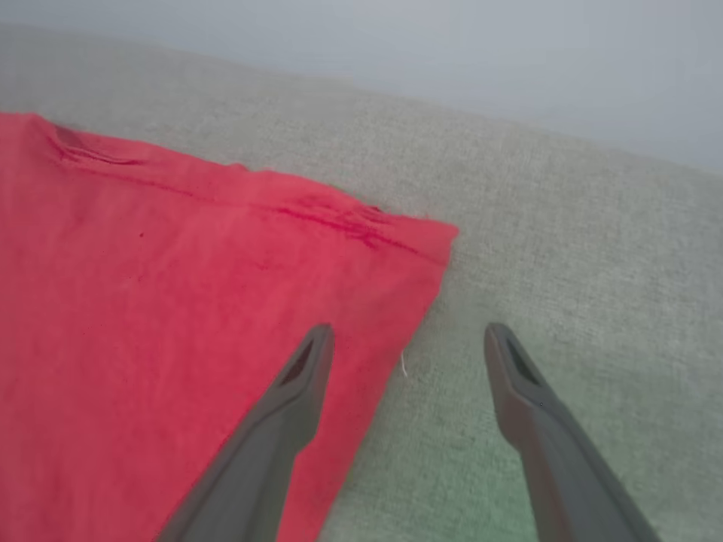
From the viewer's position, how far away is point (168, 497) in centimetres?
14.2

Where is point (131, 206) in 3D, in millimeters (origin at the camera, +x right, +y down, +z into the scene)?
(-120, -34, 207)

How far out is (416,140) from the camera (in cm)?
21.1

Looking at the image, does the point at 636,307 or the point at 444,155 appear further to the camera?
the point at 444,155

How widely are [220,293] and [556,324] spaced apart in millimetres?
153

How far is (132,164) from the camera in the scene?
0.221 meters

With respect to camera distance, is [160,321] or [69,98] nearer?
[160,321]

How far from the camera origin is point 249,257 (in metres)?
0.184

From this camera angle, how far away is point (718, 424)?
0.447 ft

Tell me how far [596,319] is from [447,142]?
0.398 feet

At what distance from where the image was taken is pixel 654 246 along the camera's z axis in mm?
171

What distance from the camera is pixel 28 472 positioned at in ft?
0.496

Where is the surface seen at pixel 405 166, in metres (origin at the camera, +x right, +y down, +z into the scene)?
(0.025, -0.058, 0.205)

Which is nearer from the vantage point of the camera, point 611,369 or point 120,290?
point 611,369

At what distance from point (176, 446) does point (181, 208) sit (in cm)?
11.5

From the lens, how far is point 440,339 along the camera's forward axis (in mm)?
162

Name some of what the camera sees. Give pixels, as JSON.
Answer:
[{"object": "pale wall", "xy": [522, 52]}]

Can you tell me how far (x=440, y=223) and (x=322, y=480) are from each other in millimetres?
125
